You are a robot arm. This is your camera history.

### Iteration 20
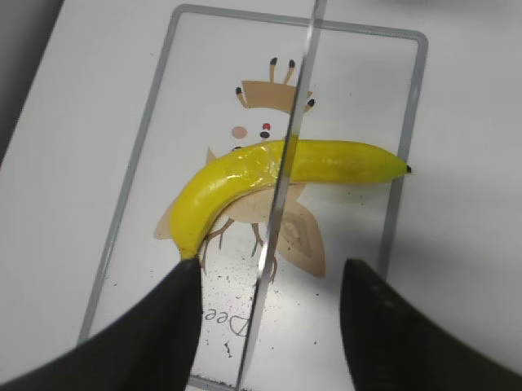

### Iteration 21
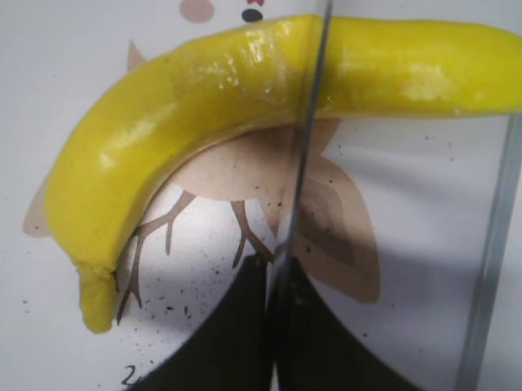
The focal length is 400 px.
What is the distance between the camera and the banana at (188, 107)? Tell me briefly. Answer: About 4.4 inches from the camera.
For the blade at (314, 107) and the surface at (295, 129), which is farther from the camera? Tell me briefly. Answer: The surface at (295, 129) is farther.
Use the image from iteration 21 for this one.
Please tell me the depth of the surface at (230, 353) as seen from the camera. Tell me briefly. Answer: Roughly 2.8 inches.
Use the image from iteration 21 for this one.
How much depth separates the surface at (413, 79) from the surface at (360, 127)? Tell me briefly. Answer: Approximately 1.1 inches.
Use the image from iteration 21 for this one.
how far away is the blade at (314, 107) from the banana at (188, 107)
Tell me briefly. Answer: About 1.4 inches.
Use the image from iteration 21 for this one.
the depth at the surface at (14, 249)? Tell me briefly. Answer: Close to 5.7 inches.
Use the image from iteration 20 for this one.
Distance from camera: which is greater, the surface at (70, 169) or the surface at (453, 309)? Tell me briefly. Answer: The more distant is the surface at (70, 169).
